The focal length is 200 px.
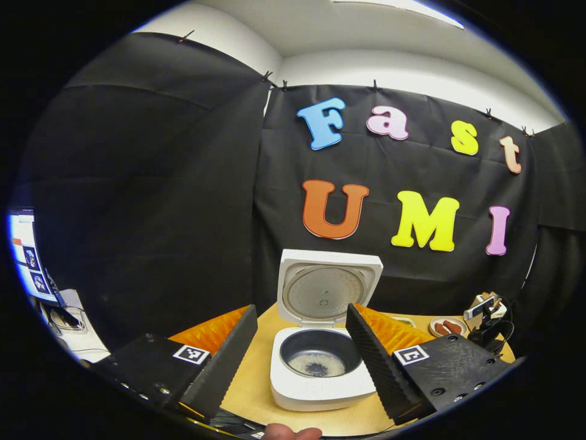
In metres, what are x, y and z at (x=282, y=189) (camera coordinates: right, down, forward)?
(-0.053, -0.169, 0.933)

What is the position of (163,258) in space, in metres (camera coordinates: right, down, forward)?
(-0.489, 0.159, 0.606)

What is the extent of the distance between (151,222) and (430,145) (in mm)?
1236

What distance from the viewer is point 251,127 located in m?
0.848

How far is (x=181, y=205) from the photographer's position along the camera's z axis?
2.143 ft

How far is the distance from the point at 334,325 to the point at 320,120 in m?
0.987

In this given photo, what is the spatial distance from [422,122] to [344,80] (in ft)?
1.649

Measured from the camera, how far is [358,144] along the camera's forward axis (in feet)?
2.690

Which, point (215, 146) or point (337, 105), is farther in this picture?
point (337, 105)

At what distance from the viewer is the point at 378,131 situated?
2.553ft

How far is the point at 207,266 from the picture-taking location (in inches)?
30.13

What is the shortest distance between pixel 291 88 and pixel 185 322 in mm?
1458

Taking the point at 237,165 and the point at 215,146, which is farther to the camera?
the point at 237,165

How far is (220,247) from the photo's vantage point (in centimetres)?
81.1

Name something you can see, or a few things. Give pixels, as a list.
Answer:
- white rice cooker (321, 384)

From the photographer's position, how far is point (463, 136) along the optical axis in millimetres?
610

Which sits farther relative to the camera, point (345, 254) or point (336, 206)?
point (336, 206)

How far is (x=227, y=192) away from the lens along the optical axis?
2.677 feet
